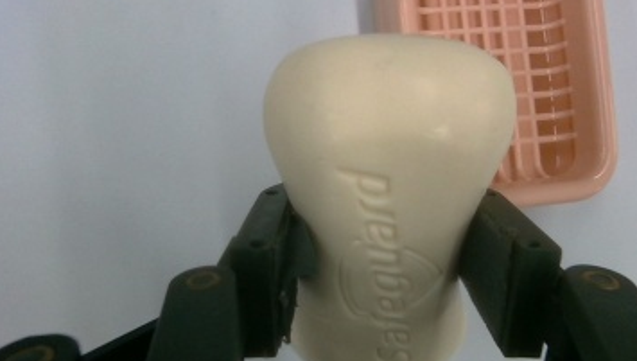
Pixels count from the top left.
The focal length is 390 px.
Depth of the point at column 174, row 160 from the viewer (centimeters)?
16.8 centimetres
What's the range from the camera to the point at column 625, row 220 (centimeters)?
18.3 centimetres
Camera-to-point at column 207, row 13 range (centimeters)?
16.9 centimetres
Could you tell me how far apart the point at column 174, row 160 and the point at column 619, row 119 really are (centimeters)?
21.0 centimetres
Range to the point at column 180, row 352 (centimeters)?
5.2 centimetres
